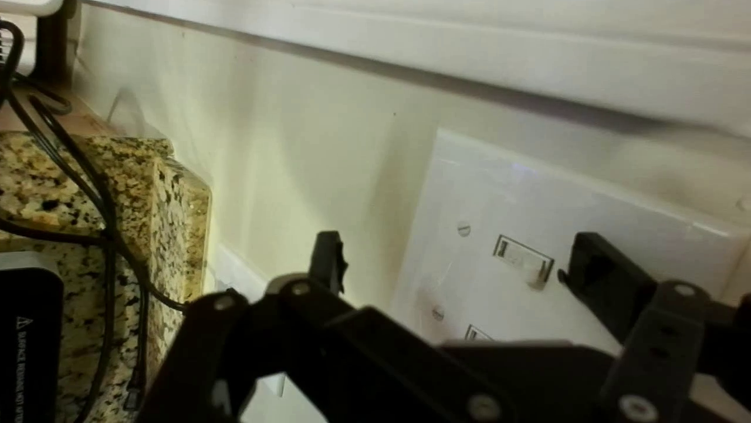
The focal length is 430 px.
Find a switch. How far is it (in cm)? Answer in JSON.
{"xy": [524, 259], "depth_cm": 17.9}
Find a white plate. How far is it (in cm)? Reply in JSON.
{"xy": [563, 206], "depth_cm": 16.6}
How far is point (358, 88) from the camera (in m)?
0.25
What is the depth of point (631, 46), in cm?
13.9
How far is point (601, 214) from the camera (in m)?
0.16
